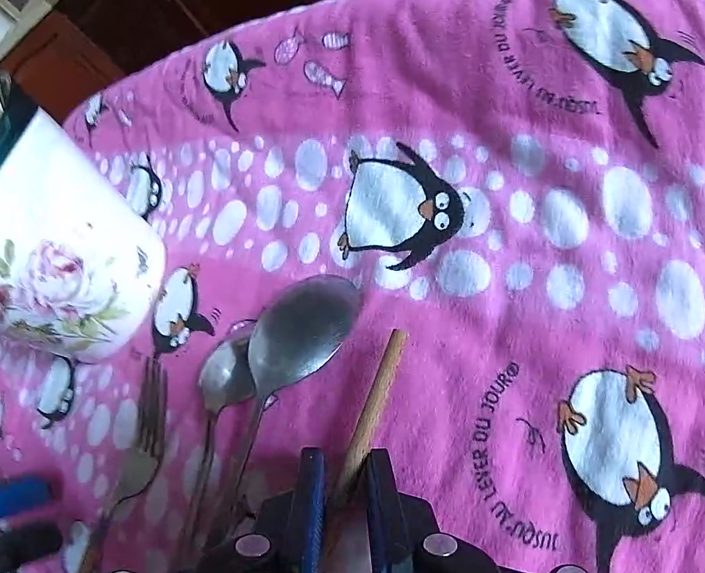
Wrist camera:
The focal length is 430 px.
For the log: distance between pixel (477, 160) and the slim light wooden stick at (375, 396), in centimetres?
9.3
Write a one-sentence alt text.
A gripper reaches toward a wooden stick beside two spoons and a fork on a pink penguin-print cloth.
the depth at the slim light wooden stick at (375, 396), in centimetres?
12.5
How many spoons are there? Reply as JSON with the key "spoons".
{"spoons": 2}
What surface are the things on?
A pink cloth with penguins on it
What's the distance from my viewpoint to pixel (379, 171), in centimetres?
17.1
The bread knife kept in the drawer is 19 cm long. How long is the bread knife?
19 cm
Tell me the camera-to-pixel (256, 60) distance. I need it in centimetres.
19.9
